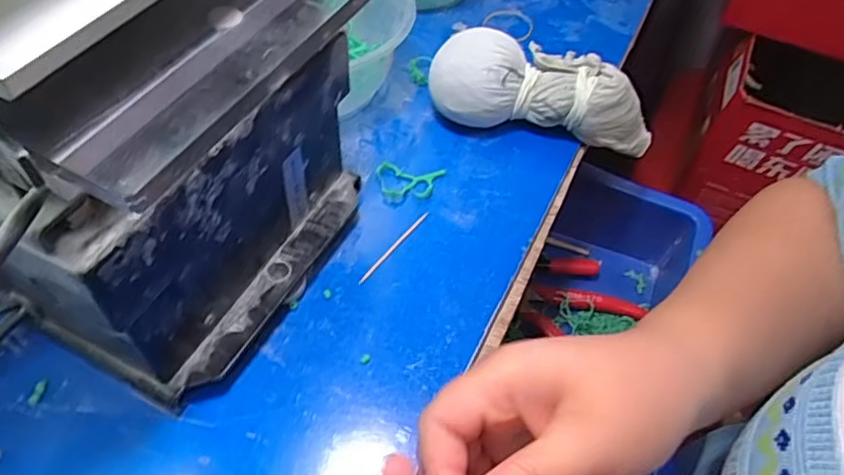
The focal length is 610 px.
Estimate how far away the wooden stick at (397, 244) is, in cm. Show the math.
Opposite edges: (428, 212), (358, 283)
Real span ≈ 5.5 cm
Span in the image = sqrt((428 - 358)^2 + (283 - 212)^2) = 100 px
Depth = focal length * real span / span in the image = 610 * 5.5 / 100 = 33.5 cm
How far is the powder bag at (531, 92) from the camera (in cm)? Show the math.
Opposite edges: (428, 71), (642, 113)
Real span ≈ 13.8 cm
Span in the image = sqrt((642 - 428)^2 + (113 - 71)^2) = 218 px
Depth = focal length * real span / span in the image = 610 * 13.8 / 218 = 38.6 cm
